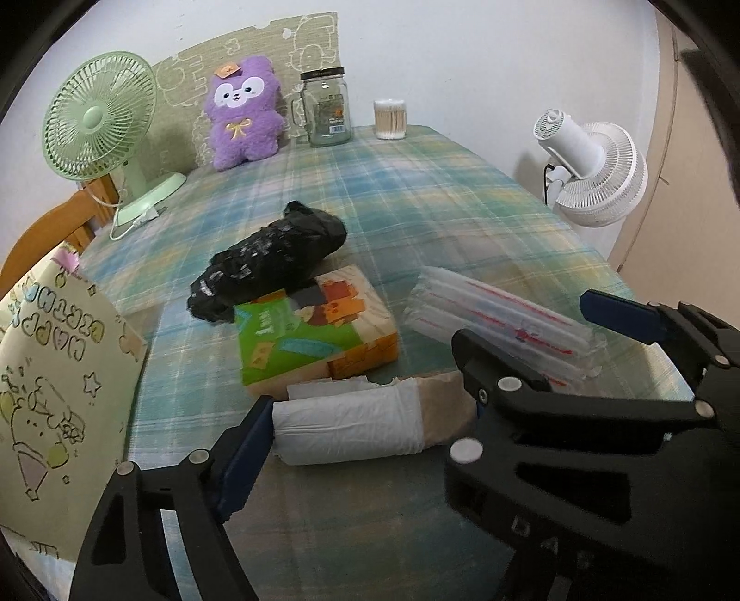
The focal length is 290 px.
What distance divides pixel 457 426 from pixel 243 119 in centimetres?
50.4

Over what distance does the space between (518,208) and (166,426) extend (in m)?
0.326

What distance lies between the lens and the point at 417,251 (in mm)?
192

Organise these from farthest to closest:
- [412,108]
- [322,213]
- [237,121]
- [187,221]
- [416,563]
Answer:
[412,108], [237,121], [187,221], [322,213], [416,563]

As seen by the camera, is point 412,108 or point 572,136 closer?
point 572,136

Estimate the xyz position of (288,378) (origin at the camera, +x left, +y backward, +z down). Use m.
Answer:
(0.035, -0.114, 0.023)

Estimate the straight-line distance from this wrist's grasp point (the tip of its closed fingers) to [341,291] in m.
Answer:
0.054

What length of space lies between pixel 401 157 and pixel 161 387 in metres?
0.365

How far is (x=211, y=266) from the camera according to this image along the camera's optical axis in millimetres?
137

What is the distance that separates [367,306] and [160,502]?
0.114m

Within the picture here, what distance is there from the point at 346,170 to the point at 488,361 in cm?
30.2

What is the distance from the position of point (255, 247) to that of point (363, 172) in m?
0.219

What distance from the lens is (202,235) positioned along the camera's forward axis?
242 millimetres

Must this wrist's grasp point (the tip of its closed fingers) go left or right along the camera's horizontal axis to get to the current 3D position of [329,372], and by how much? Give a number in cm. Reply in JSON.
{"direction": "left", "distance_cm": 1.8}

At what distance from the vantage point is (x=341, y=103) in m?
0.353

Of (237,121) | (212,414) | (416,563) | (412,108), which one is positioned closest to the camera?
(416,563)

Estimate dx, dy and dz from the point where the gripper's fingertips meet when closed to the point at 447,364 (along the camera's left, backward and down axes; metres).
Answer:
(-0.037, -0.004, -0.015)

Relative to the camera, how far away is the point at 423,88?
42.8 centimetres

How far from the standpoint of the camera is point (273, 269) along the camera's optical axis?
14.2cm

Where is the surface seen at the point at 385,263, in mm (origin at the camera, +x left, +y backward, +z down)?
(-9, -186, -40)

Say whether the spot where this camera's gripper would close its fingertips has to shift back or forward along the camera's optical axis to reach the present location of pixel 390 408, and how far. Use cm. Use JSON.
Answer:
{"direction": "back", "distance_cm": 3.2}

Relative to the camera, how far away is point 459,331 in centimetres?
11.2

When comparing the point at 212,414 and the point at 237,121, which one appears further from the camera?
the point at 237,121

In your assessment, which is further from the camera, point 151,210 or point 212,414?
point 151,210

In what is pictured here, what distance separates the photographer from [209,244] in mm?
227

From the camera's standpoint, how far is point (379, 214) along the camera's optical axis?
0.753ft

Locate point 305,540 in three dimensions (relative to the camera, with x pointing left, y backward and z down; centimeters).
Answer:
(2.7, -8.6, 8.6)
